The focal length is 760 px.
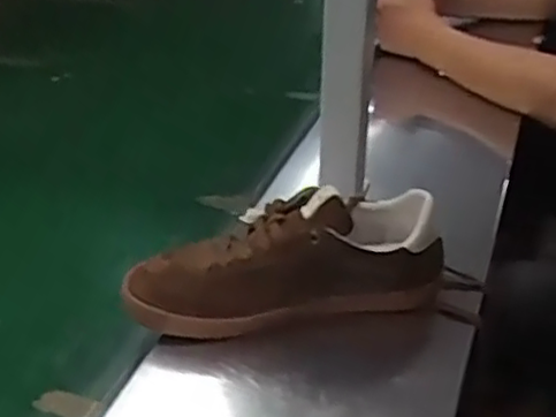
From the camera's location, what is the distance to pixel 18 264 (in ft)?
4.151

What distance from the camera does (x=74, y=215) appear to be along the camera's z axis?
1.212 meters

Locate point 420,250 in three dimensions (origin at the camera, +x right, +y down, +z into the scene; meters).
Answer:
(0.113, 0.034, 0.612)

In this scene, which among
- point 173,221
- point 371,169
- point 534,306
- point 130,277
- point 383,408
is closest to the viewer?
point 383,408

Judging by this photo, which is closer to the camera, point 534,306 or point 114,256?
point 534,306

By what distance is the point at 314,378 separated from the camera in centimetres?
58.8

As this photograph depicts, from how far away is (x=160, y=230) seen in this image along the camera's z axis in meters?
1.196

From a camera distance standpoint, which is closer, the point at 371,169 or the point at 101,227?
the point at 371,169

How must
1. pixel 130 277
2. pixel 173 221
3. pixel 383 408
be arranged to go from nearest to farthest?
pixel 383 408
pixel 130 277
pixel 173 221

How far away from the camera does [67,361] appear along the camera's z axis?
51.21 inches

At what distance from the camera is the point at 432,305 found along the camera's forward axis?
0.646m

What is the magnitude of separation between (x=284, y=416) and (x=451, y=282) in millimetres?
218

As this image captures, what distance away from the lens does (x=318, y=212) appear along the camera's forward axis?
0.581 meters

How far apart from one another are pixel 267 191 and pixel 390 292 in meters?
0.296

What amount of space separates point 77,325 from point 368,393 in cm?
83.1

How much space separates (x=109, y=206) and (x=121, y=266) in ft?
0.378

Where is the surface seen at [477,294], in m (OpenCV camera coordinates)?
(0.172, 0.075, 0.672)

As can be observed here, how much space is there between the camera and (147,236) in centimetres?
120.7

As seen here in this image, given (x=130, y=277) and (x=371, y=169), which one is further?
(x=371, y=169)

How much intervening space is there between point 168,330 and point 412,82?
0.614 m

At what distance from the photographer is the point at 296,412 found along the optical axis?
0.548 metres

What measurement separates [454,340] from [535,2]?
0.757 metres

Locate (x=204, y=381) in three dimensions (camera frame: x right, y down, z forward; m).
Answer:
(-0.057, 0.135, 0.586)
